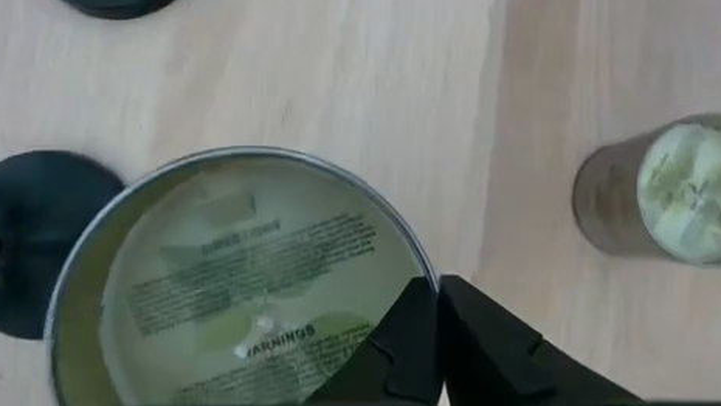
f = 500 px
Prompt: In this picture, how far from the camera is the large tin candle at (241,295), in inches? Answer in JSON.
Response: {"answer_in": 4.7}

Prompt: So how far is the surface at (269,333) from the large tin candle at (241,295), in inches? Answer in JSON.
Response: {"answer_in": 0.4}

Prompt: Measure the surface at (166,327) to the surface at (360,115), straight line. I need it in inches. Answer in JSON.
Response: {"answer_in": 4.1}

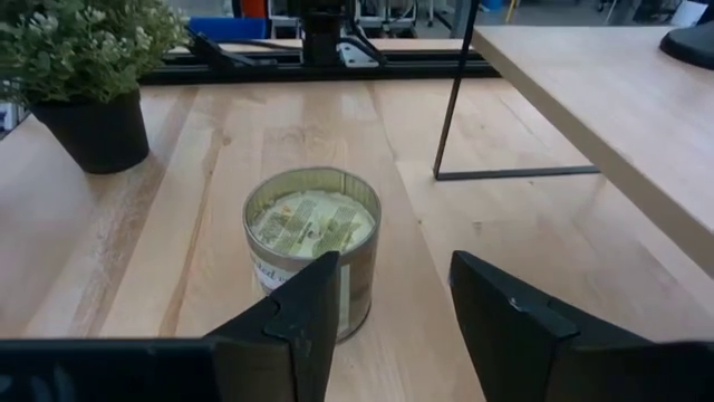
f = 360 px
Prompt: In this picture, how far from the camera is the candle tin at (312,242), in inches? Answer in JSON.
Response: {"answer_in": 8.1}

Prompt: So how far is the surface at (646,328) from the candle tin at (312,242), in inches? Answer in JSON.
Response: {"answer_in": 9.5}

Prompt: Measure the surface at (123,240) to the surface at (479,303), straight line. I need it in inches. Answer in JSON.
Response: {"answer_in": 11.9}

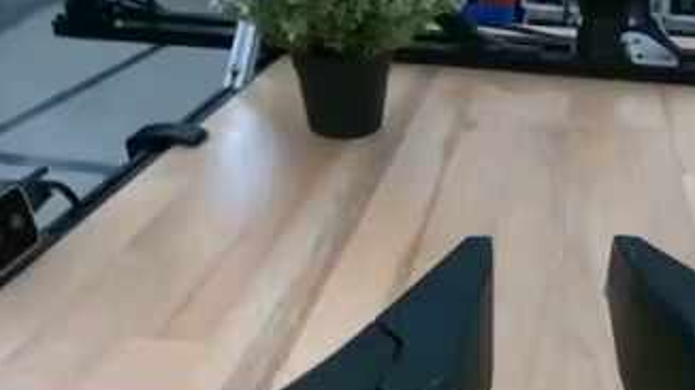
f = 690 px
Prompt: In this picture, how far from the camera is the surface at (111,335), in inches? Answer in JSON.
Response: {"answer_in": 16.0}

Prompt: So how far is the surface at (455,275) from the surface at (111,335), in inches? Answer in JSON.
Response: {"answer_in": 13.8}

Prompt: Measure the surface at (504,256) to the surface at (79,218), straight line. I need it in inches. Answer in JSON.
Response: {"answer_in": 11.5}

